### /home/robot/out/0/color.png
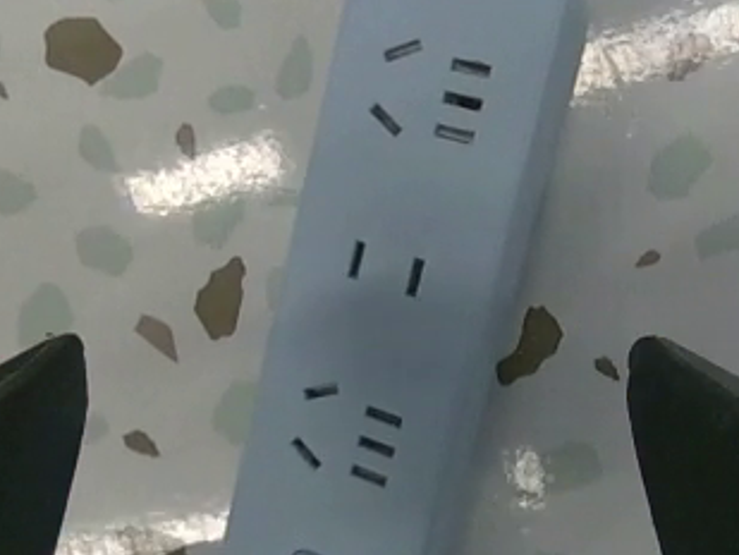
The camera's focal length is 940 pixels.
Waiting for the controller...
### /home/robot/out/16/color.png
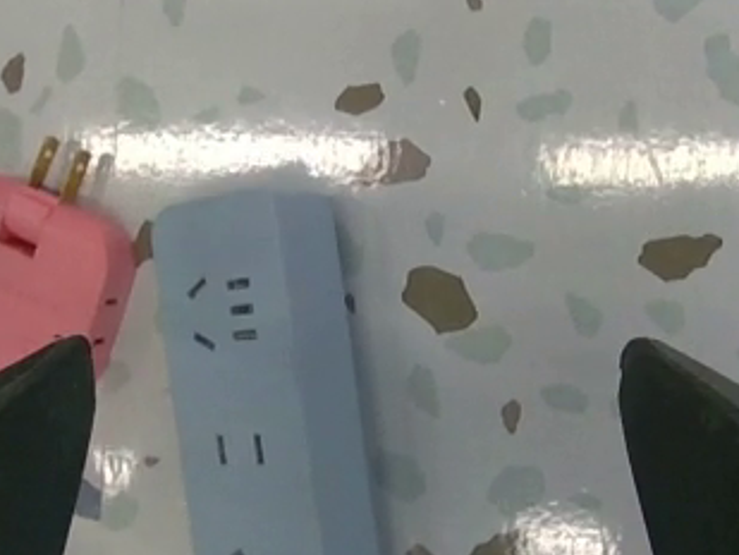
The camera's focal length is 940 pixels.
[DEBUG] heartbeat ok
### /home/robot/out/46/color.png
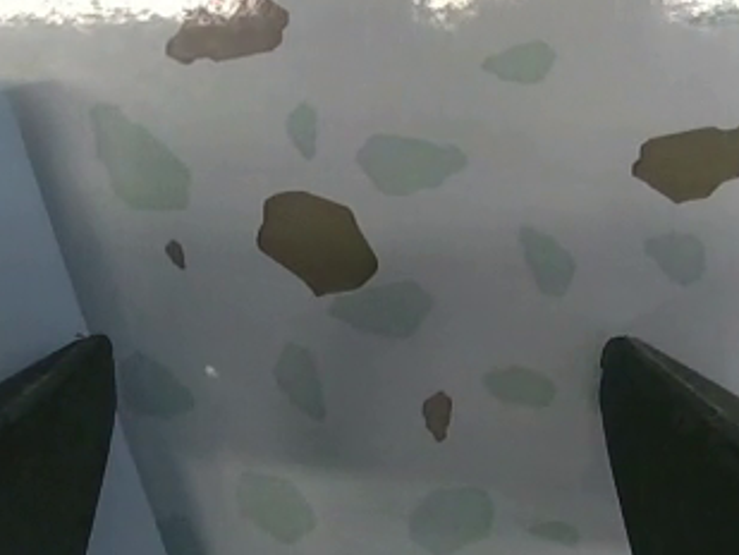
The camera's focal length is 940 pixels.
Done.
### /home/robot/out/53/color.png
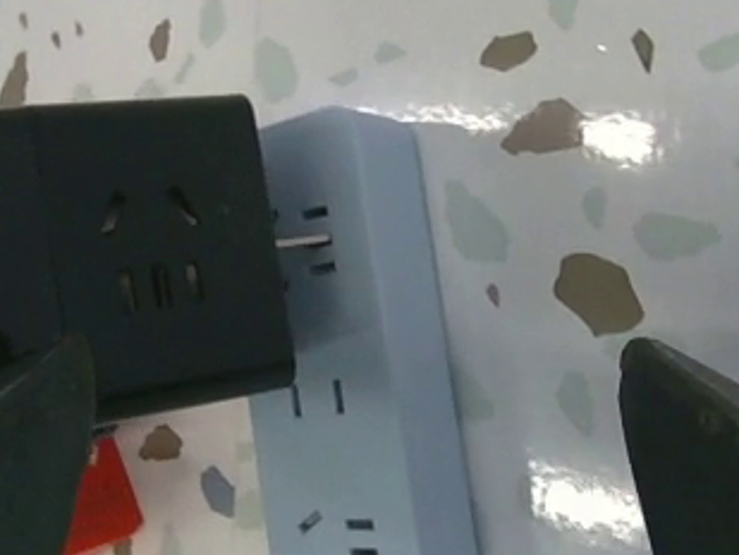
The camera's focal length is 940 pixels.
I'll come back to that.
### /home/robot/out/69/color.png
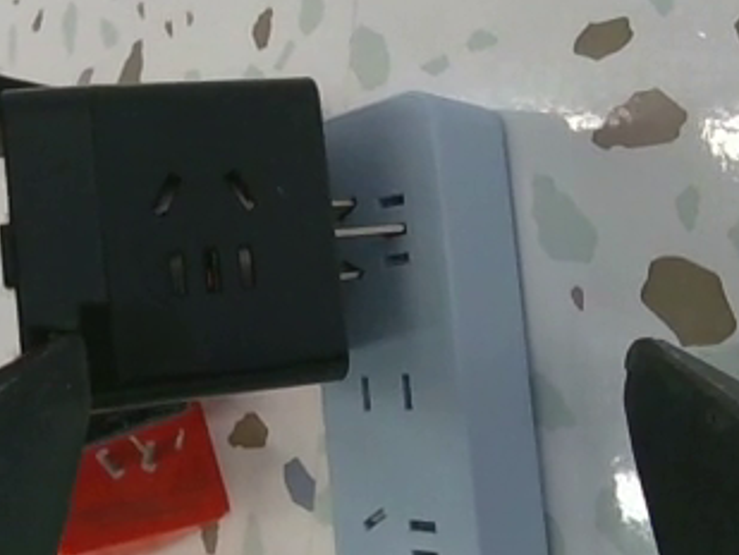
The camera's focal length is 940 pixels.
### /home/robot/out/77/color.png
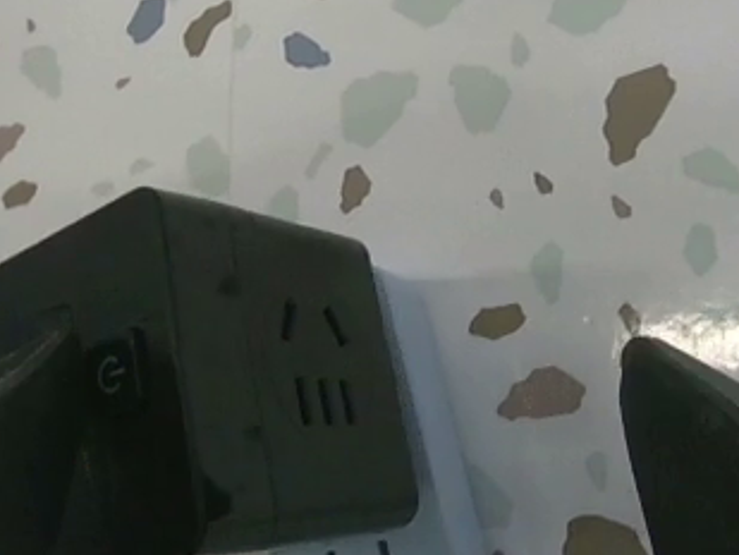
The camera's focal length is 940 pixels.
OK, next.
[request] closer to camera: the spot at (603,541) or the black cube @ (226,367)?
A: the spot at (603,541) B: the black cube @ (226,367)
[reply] B
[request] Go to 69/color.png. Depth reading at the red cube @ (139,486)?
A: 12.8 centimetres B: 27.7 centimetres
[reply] B
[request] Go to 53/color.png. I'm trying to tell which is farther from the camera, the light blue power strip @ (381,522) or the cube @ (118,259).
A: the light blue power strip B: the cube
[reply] A
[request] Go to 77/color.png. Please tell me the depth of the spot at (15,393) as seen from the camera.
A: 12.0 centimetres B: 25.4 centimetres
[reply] A
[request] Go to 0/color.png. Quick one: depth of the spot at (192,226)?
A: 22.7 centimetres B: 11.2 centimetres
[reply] A
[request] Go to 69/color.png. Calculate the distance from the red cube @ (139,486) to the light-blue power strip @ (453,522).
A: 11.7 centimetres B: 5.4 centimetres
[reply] A
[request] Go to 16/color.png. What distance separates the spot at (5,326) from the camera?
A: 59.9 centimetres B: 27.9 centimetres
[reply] B
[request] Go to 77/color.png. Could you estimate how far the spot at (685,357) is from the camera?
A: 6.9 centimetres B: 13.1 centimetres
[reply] B
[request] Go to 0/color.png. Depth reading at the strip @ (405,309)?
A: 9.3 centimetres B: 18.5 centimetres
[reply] B
